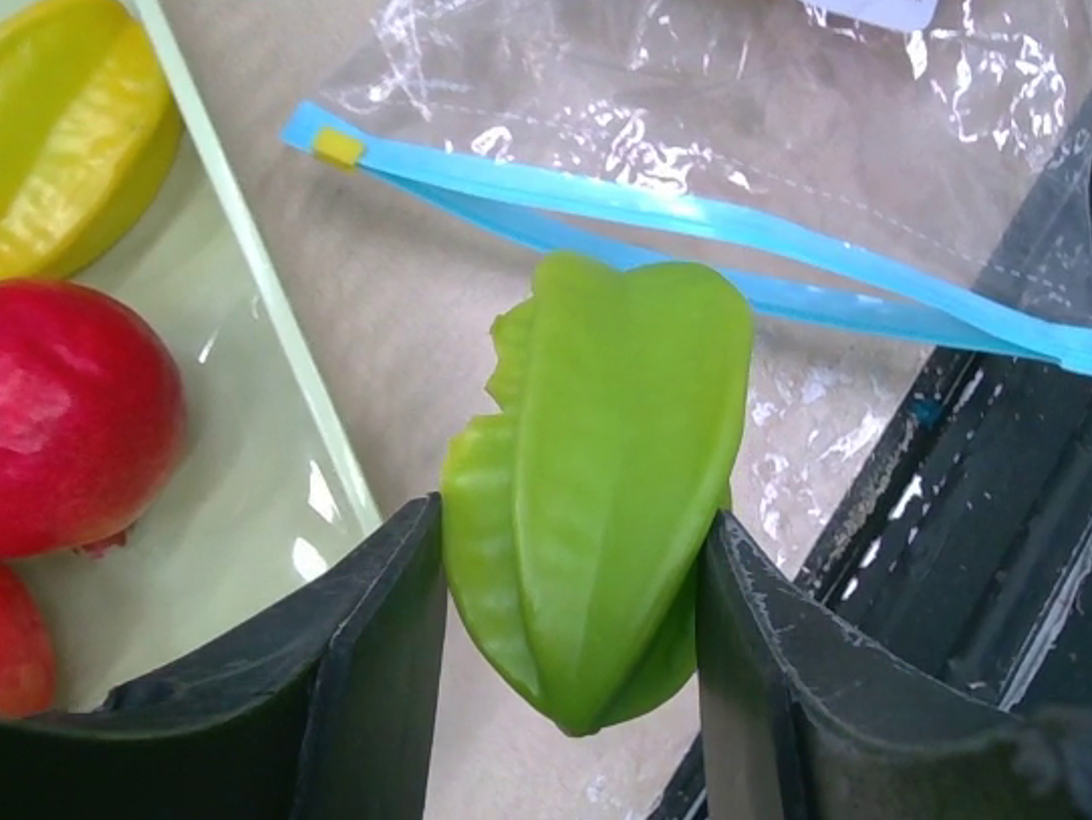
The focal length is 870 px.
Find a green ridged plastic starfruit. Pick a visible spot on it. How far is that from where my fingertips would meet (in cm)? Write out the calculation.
Where the fingertips would meet: pixel (576, 520), depth: about 14.8 cm
Green ridged plastic starfruit: pixel (601, 474), depth: about 13.1 cm
Ahead = object depth - fingertip depth = 13.1 - 14.8 = -1.7 cm
Right of the fingertips: about 0.5 cm
Down from the fingertips: about -1.0 cm
Straight-line distance = sqrt(ahead^2 + right^2 + down^2) = sqrt((-1.7)^2 + 0.5^2 + (-1.0)^2) = 2.0 cm
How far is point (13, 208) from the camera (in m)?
0.248
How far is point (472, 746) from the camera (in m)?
0.269
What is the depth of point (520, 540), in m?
0.126
